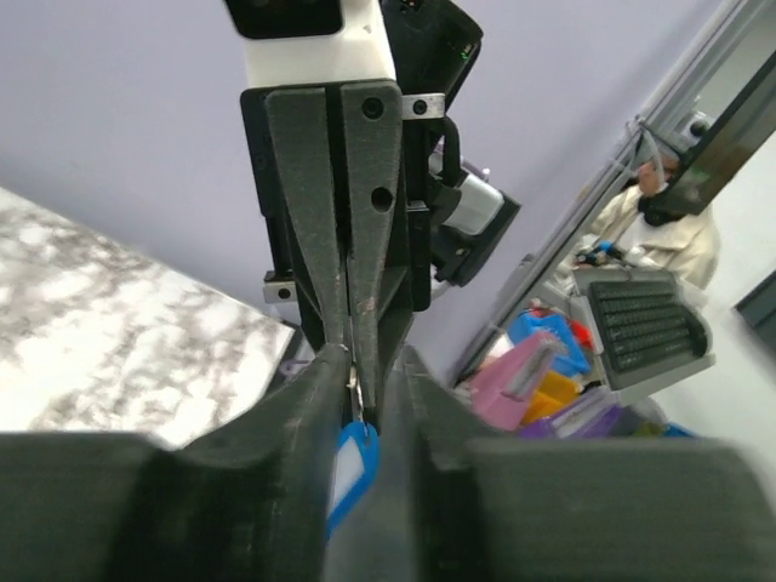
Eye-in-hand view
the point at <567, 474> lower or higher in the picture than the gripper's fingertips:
lower
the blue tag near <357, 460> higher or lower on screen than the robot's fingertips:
lower
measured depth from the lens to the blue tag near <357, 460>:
5.8 in
